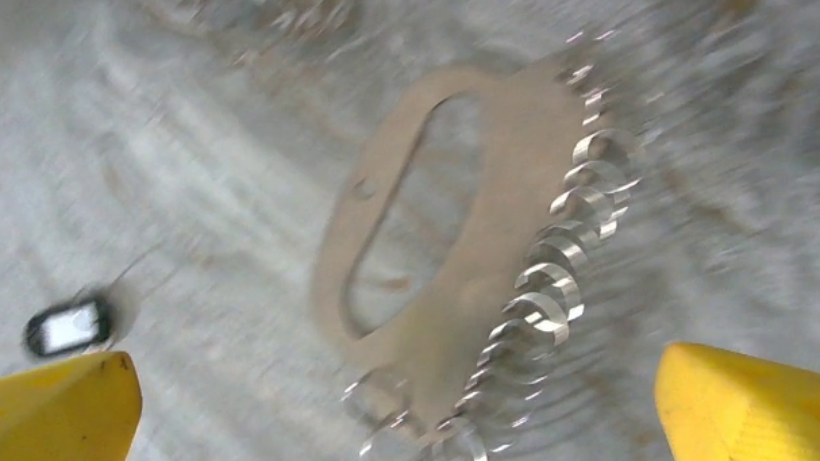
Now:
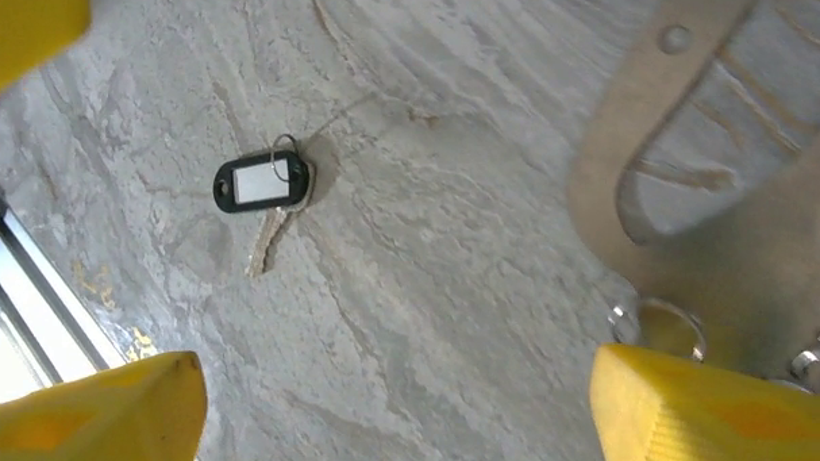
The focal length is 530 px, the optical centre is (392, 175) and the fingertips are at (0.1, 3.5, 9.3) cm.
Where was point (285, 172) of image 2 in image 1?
[92, 315]
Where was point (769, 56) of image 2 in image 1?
[423, 196]
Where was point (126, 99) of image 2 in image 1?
out of view
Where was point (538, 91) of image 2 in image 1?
[283, 231]
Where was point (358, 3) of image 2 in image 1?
[142, 170]
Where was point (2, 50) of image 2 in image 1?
out of view
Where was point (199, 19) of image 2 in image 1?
[2, 185]
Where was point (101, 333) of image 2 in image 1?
out of view
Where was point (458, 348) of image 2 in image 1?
[247, 444]
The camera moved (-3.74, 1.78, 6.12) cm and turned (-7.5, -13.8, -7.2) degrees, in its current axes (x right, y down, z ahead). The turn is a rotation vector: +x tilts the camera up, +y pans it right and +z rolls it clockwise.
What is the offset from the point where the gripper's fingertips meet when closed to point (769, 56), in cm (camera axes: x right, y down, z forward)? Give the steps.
Same point in image 1: (423, 196)
Lens distortion: small
With the camera's turn undone = (423, 196) rotated by (7.5, 13.8, 7.2) degrees = (557, 138)
Disparity in x = 557 − 769 = -212 px
Pixels from centre = 557 − 392 = 165 px
Depth = (focal length × move right − pixels from centre × move ahead) ÷ disparity = (530 × (-3.74) − 165 × 6.12) ÷ (-212) = (-1982.2 − 1009.8) ÷ (-212) = -2992 ÷ (-212) = 14.1 cm
Right of the camera ≈ 10.2 cm
Down from the camera ≈ -3.2 cm
Offset = (right, down, depth) − fingertips = (10.2, -3.2, 14.1) − (0.1, 3.5, 9.3) = (10.1, -6.7, 4.8) cm
Between the fingers? no
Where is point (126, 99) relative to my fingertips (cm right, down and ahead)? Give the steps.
Same point in image 1: out of view, so can't triangulate
Estimated depth ≈ 25.3 cm
Right of the camera = (x − centre x) × depth ÷ focal length = (126 − 392) × 25.3 ÷ 530 = -12.7 cm
Down from the camera = (y − centre y) × depth ÷ focal length = (99 − 175) × 25.3 ÷ 530 = -3.6 cm
Offset = (right, down, depth) − fingertips = (-12.7, -3.6, 25.3) − (0.1, 3.5, 9.3) = (-12.8, -7.1, 16.0) cm
Between the fingers? no
